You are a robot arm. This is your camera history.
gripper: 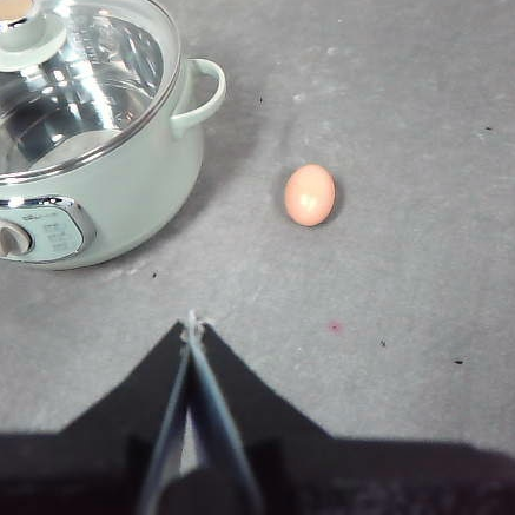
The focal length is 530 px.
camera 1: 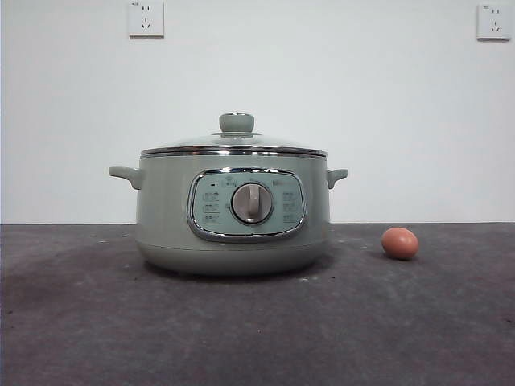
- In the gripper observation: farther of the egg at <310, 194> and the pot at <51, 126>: the pot
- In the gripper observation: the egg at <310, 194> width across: 0.044 meters
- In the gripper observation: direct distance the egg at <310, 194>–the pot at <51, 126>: 0.268 meters
